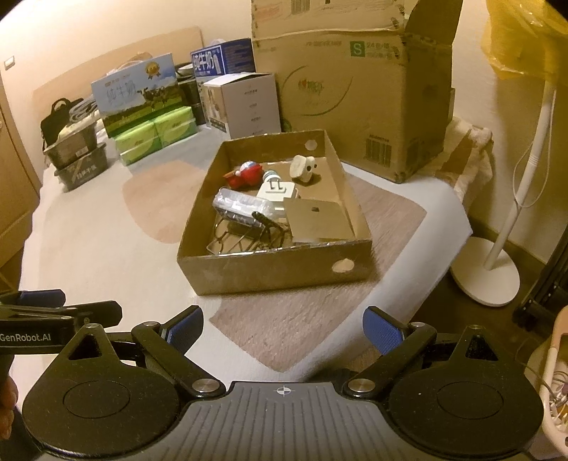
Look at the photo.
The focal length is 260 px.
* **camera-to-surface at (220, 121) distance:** 21.3 inches
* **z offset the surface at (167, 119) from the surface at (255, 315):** 15.9 inches
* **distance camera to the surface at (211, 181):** 16.4 inches
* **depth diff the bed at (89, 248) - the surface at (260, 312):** 5.0 inches
